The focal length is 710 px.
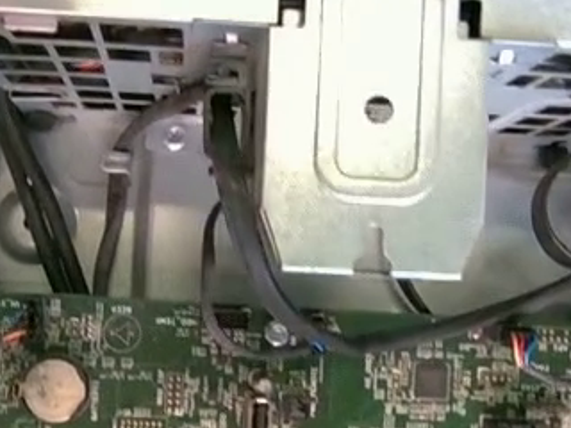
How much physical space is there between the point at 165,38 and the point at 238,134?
0.030m

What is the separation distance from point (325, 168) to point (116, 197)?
0.364 feet

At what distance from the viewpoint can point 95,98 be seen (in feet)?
0.740

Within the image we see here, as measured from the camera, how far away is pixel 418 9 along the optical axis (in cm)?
16.3

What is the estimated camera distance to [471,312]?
23.6cm

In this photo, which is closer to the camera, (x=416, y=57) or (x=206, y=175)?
(x=416, y=57)

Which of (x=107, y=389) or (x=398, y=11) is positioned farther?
(x=107, y=389)

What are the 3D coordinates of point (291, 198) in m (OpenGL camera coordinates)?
(0.001, 0.003, -0.155)

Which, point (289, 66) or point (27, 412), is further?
point (27, 412)

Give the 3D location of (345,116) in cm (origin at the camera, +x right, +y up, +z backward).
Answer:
(1.2, 2.1, -15.8)

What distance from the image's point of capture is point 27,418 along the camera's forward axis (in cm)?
21.7

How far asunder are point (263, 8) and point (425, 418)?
147mm

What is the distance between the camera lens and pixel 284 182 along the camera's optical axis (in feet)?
0.508

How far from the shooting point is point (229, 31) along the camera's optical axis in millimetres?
165

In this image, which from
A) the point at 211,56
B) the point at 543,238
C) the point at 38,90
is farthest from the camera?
the point at 543,238

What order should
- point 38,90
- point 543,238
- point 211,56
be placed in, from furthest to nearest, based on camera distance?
point 543,238
point 38,90
point 211,56

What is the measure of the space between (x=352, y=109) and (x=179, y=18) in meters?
0.043

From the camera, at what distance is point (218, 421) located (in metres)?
0.227

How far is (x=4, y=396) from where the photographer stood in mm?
217

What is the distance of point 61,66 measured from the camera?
0.192 m

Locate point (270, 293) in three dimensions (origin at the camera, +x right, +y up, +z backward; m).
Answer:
(-0.004, -0.019, -0.171)

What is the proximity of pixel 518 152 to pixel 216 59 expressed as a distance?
13.4cm

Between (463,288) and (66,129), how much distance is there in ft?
0.495
